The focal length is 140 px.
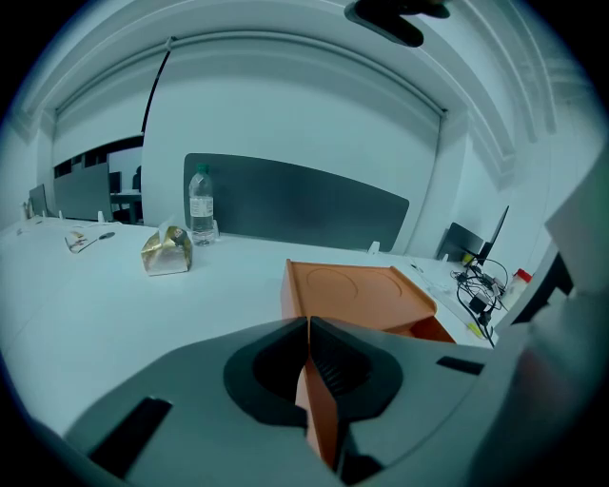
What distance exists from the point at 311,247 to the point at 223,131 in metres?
0.680

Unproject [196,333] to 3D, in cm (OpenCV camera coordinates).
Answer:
(-16.0, 13.0, 16.2)

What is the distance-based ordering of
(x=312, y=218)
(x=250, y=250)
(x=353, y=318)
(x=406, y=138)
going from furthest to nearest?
(x=406, y=138)
(x=312, y=218)
(x=250, y=250)
(x=353, y=318)

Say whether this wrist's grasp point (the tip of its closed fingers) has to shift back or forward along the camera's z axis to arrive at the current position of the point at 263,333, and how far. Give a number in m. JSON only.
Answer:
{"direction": "back", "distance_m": 0.032}

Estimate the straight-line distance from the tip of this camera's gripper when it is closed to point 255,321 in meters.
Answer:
0.153

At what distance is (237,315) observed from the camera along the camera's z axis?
8.36 inches

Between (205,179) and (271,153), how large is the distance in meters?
0.393

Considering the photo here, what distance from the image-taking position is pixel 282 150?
600 mm

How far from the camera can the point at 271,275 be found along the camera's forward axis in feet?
1.087

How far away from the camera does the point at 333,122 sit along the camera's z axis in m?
0.572

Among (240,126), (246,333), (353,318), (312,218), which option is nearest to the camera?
(246,333)

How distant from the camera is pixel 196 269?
281 mm

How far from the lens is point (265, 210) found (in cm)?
44.6

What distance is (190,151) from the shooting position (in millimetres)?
522

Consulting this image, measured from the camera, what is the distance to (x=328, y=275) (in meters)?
0.248

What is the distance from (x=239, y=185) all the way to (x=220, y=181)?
0.062 meters

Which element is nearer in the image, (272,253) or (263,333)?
(263,333)

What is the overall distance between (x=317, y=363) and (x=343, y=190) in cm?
47.0

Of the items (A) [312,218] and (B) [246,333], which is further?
(A) [312,218]

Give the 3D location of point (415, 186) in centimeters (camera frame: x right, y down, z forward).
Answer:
(71.4, -37.9, 76.5)

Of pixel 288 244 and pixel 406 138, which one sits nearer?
pixel 288 244

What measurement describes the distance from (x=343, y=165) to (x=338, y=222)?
1.214 feet

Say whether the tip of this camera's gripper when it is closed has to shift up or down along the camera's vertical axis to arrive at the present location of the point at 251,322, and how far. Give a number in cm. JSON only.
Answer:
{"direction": "down", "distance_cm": 7.2}

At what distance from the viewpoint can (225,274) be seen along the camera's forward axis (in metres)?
0.295

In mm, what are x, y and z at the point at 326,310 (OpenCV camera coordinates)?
(27, 84, 173)

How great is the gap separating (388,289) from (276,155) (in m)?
0.687

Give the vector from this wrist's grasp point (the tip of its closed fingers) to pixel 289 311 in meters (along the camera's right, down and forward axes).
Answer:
(-0.028, 0.030, 0.061)
